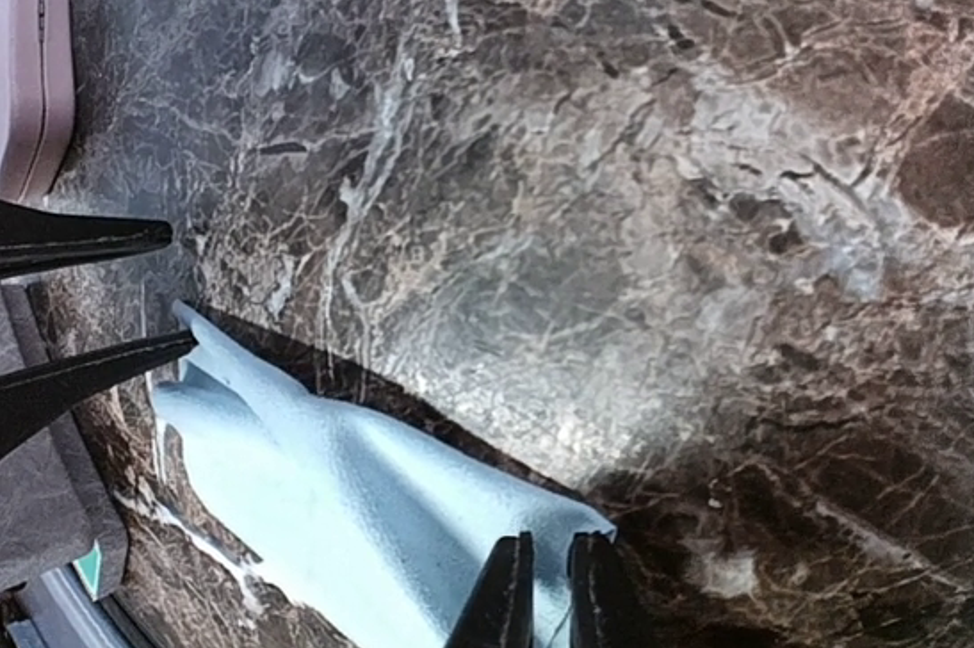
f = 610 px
From the hand's current position, the pink case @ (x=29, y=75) is to the left.
In this image, the light blue cloth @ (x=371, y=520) sits on the gripper's left.
For the fingers to point right at the pink case, the wrist-cam view says move up.
The pink case has a depth from the camera of 0.17 m.
